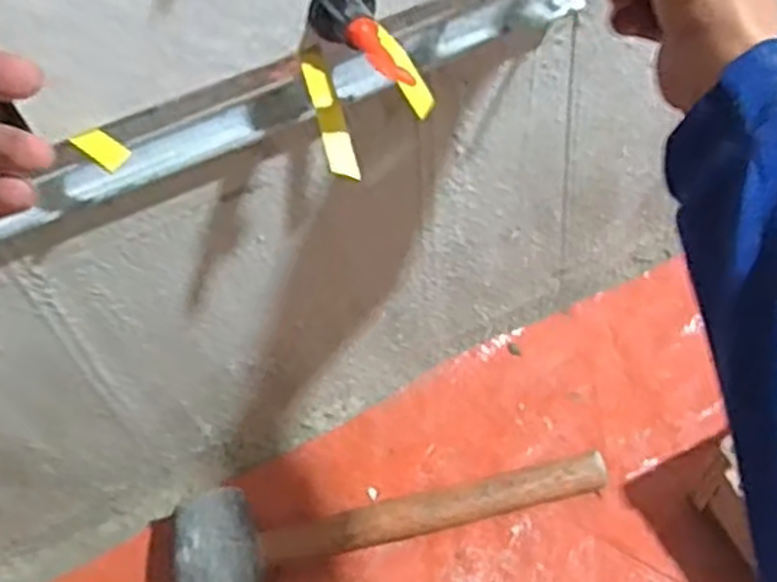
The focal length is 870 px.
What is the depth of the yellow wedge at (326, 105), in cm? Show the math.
Opposite edges: (310, 46), (348, 179)
Real size ≈ 6.7 cm
Size in the image = √((348 - 310)² + (179 - 46)²) = 138 px
Depth = focal length × real size / size in the image = 870 × 6.7 / 138 = 42.2 cm
